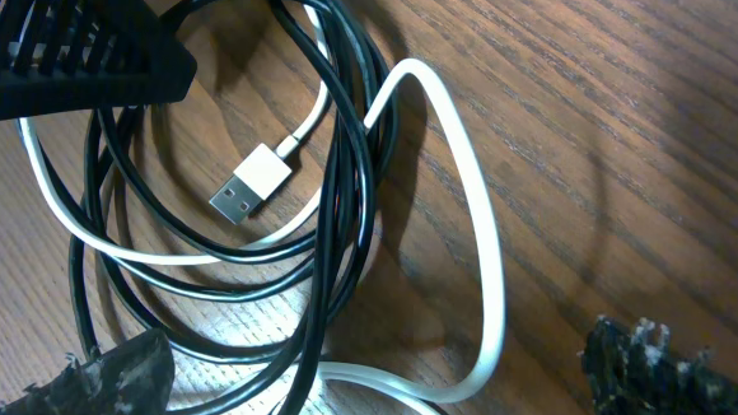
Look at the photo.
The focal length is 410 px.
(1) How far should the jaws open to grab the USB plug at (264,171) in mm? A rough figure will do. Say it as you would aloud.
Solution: Fifteen millimetres
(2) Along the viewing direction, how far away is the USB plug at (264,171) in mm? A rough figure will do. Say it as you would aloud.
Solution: One hundred thirty-nine millimetres
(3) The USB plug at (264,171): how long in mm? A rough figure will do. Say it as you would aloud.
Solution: Twenty-seven millimetres
